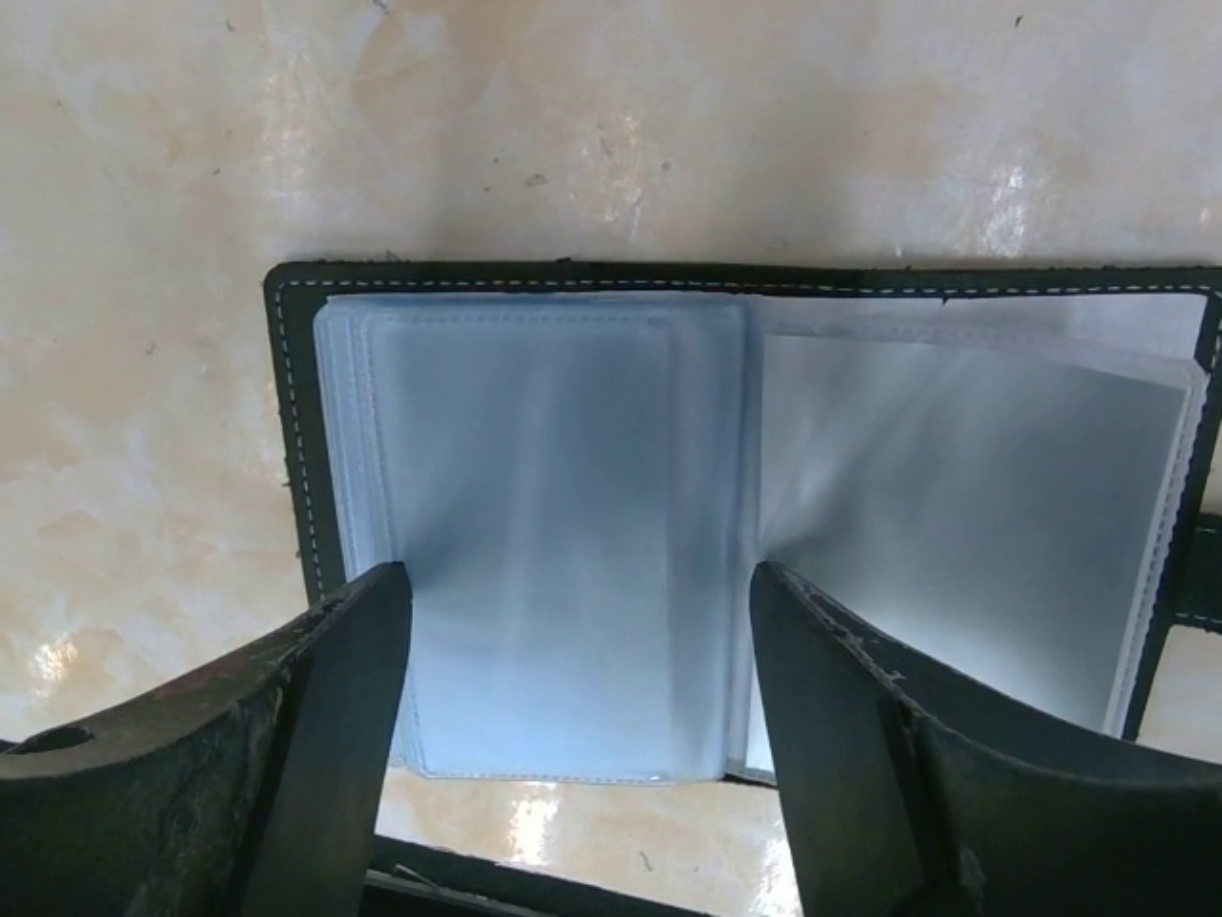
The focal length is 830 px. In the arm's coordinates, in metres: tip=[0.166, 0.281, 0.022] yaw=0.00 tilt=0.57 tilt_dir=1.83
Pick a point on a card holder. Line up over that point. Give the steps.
Card holder: pixel (747, 516)
Where the gripper would land: (580, 578)
Error right in the image: about 0.028 m
Error up in the image: about 0.013 m
Image right, in the arm's axes = (cos(yaw), sin(yaw)) = (cos(0.00), sin(0.00)) = (1.000, 0.000)
Image up, in the arm's axes = (-sin(yaw), cos(yaw)) = (0.000, 1.000)
Move = error right * image right + error up * image up = 0.028 * (1.000, 0.000) + 0.013 * (0.000, 1.000) = (0.028, 0.013) m
Target = tip + move = (0.166, 0.281) + (0.028, 0.013) = (0.194, 0.294) m
Distance to move = sqrt(0.028^2 + 0.013^2) = 0.031 m
Lined up before moving (within 0.02 m)? 0.031 >= 0.02, so no
